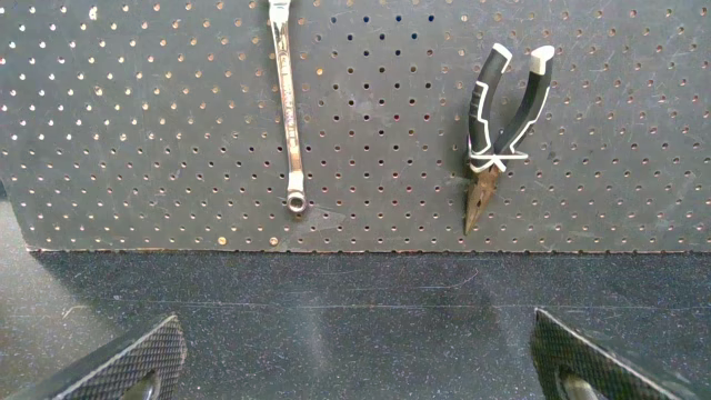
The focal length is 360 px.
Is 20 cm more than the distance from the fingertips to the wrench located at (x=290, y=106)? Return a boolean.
false
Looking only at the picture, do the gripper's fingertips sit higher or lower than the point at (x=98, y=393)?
higher
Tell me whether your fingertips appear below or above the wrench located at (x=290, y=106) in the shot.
below
